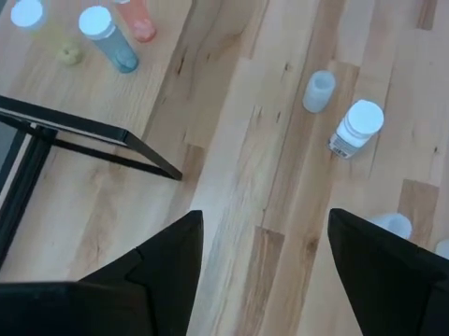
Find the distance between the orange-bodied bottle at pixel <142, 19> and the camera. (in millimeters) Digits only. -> 281
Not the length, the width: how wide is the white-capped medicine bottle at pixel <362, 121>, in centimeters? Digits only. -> 3.7
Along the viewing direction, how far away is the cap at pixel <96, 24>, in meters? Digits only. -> 0.238
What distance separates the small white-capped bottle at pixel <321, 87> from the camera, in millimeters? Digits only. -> 371
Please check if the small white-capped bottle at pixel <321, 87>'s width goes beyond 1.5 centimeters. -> yes
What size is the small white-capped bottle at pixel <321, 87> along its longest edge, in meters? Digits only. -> 0.057
